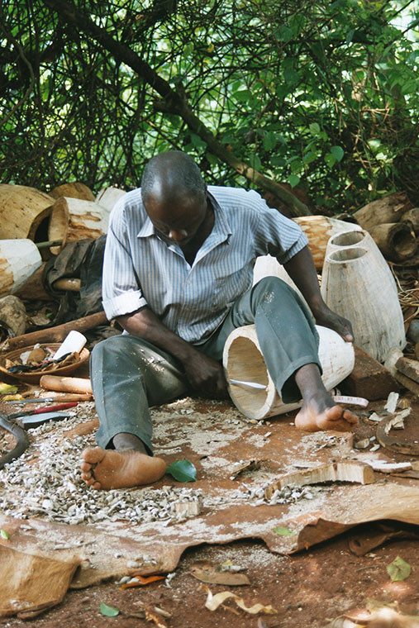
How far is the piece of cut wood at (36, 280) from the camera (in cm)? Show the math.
Edge pixels: (46, 263), (16, 295)
True size ≈ 29.5 cm
Size in pixels = √((46 − 16)² + (295 − 263)²) = 44 px
Focal length ≈ 690 px
Depth = focal length × true size ÷ size in pixels = 690 × 29.5 ÷ 44 = 462.6 cm
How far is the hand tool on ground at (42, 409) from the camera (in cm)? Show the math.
Edge pixels: (3, 416), (76, 402)
True size ≈ 34.5 cm
Size in pixels = √((76 − 3)² + (416 − 402)²) = 74 px
Depth = focal length × true size ÷ size in pixels = 690 × 34.5 ÷ 74 = 321.7 cm
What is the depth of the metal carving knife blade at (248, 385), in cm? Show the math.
Edge pixels: (228, 381), (267, 388)
True size ≈ 16.9 cm
Size in pixels = √((267 − 228)² + (388 − 381)²) = 40 px
Depth = focal length × true size ÷ size in pixels = 690 × 16.9 ÷ 40 = 291.5 cm
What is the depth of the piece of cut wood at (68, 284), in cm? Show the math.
Edge pixels: (53, 283), (80, 285)
True size ≈ 17.5 cm
Size in pixels = √((80 − 53)² + (285 − 283)²) = 27 px
Depth = focal length × true size ÷ size in pixels = 690 × 17.5 ÷ 27 = 447.2 cm
